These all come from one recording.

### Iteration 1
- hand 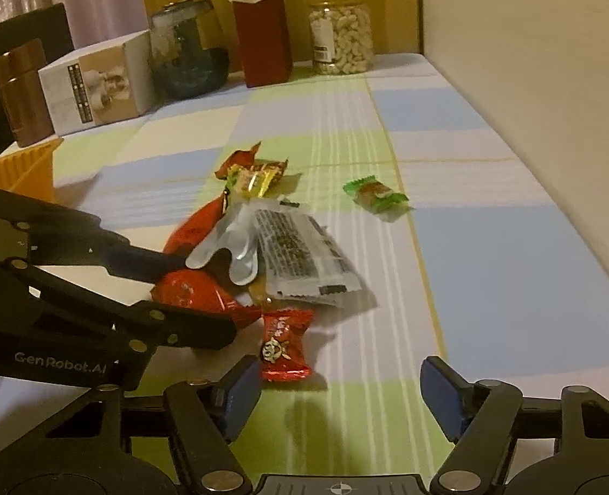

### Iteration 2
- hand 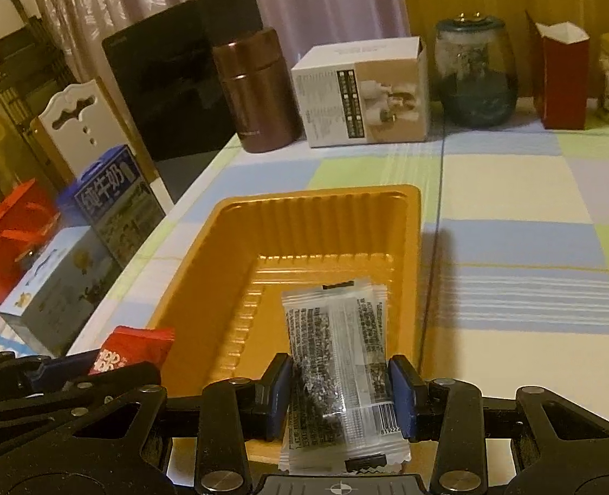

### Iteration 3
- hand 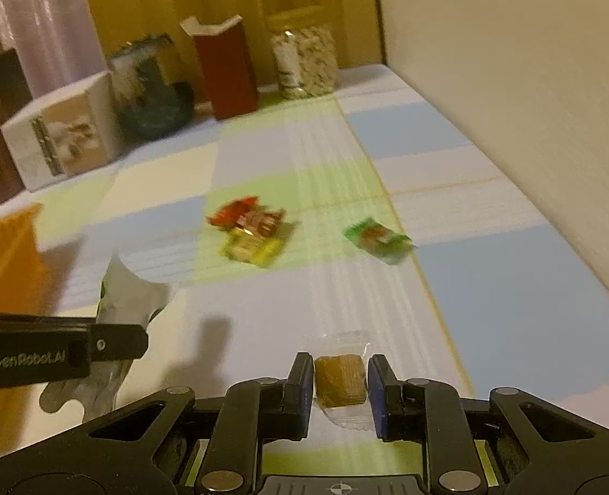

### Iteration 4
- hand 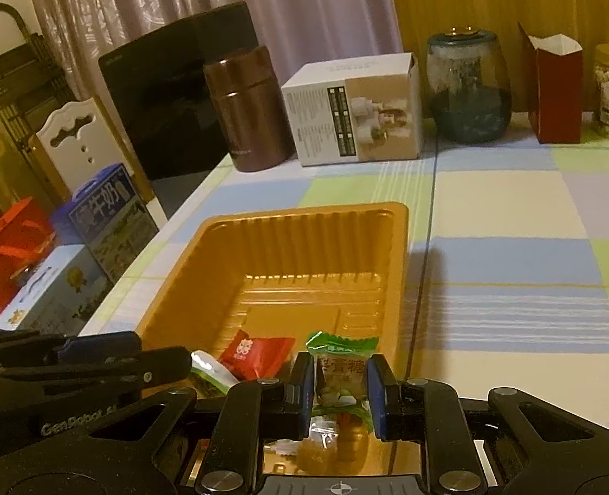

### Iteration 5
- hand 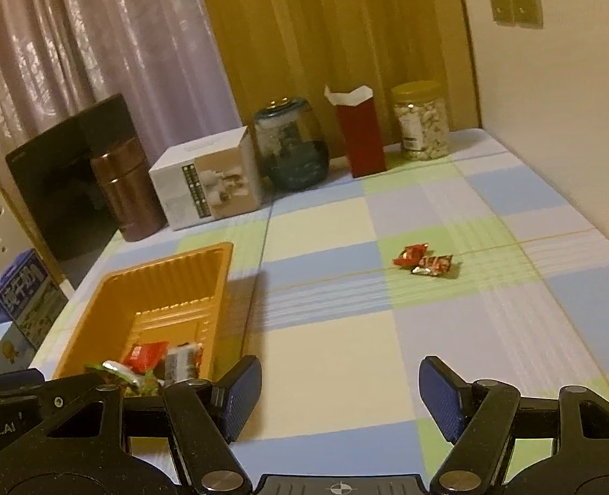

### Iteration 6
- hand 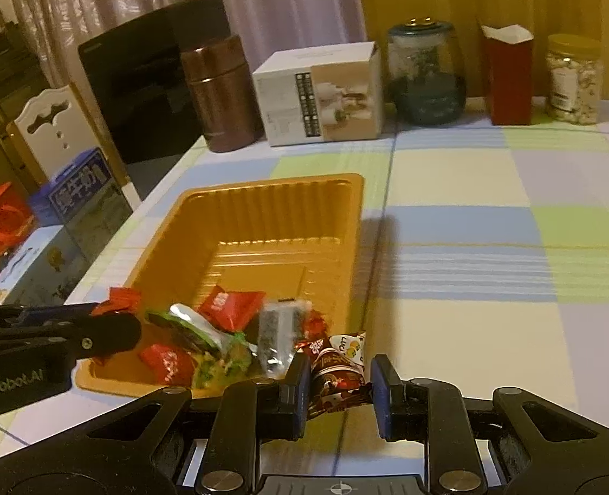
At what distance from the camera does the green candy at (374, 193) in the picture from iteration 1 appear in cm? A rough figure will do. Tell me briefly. 29 cm or so.
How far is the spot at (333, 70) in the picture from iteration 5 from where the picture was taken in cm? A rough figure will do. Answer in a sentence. The camera is 77 cm from the spot at (333, 70) in the picture from iteration 5.
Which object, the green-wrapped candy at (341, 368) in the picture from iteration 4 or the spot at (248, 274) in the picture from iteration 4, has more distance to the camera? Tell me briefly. Farther: the spot at (248, 274) in the picture from iteration 4
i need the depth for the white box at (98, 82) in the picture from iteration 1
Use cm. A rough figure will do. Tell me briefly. About 57 cm from the camera.
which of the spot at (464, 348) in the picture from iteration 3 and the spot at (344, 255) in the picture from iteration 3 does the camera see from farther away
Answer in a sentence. That would be the spot at (344, 255) in the picture from iteration 3.
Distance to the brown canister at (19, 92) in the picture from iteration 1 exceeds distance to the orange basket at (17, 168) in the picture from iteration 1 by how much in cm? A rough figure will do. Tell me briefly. Just about 18 cm.
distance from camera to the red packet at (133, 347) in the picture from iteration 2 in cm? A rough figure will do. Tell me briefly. It's 20 cm away.
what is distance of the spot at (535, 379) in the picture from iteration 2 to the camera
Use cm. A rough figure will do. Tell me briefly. 25 cm.
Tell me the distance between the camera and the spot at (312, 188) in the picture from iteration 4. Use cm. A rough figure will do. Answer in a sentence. The camera is 57 cm from the spot at (312, 188) in the picture from iteration 4.
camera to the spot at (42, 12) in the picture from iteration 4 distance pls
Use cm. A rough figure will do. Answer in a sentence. The camera is 164 cm from the spot at (42, 12) in the picture from iteration 4.
